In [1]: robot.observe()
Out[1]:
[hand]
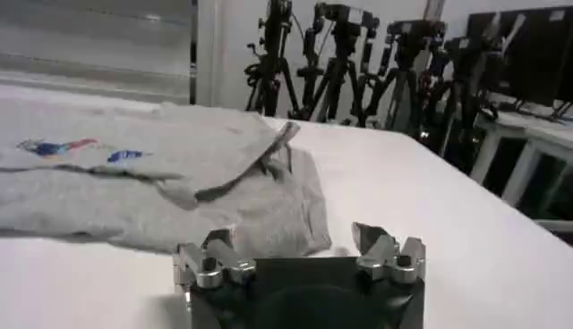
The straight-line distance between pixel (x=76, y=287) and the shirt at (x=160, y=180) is 5 inches.
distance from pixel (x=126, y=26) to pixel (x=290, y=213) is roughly 49 inches
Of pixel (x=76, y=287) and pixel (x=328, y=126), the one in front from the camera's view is pixel (x=76, y=287).
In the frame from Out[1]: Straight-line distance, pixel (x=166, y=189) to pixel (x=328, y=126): 15 inches.
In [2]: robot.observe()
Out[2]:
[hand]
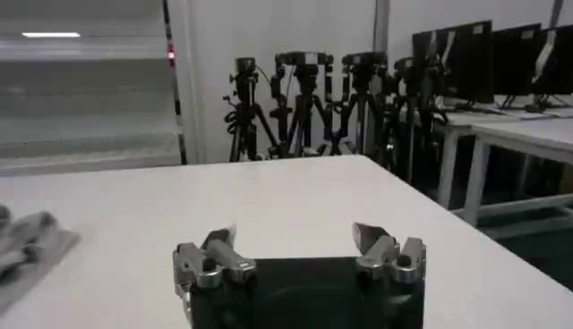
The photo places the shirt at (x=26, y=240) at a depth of 14 inches.
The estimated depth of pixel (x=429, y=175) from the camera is 58 inches.
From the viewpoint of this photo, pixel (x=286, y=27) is 63 inches away.
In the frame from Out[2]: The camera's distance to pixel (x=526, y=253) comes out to 53 inches.
